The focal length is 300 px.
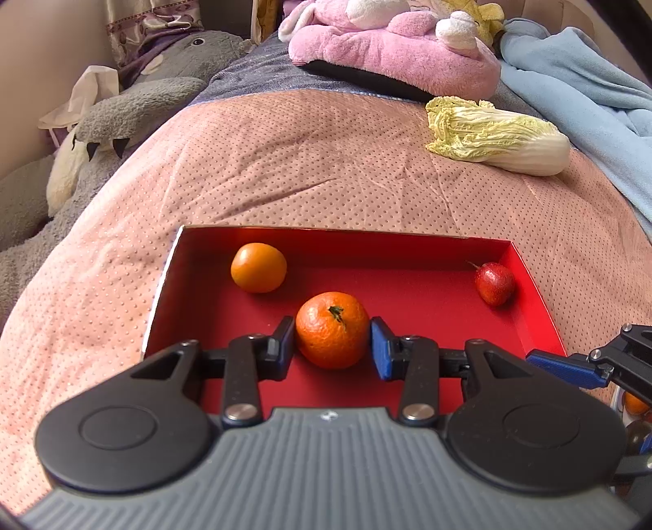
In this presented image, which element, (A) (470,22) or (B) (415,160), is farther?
(A) (470,22)

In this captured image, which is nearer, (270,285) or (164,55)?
(270,285)

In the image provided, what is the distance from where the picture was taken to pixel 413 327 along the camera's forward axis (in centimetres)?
18.3

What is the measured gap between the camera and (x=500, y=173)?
31.4cm

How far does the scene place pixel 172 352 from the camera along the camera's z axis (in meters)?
0.08

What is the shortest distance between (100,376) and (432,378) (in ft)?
0.57

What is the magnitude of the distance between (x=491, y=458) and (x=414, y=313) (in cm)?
14.8

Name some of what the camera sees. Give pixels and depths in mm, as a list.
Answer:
- smooth orange (259, 266): 169 mm
- small red fruit (494, 282): 190 mm
- pink dotted blanket (305, 163): 274 mm
- red tray (534, 286): 179 mm
- tangerine (331, 330): 133 mm

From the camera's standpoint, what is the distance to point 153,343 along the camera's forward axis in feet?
0.41

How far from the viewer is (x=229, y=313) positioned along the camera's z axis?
171mm

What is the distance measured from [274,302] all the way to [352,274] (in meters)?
0.06

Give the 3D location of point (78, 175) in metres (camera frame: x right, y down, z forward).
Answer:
(-0.580, -0.173, 0.498)

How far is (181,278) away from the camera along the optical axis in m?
0.16

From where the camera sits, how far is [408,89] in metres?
0.38

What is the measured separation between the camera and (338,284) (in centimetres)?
19.6

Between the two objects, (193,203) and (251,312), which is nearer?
(251,312)

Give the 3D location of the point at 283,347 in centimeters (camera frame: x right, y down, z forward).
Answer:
(-1.8, 3.6, 11.0)

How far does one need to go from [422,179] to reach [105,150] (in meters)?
0.63
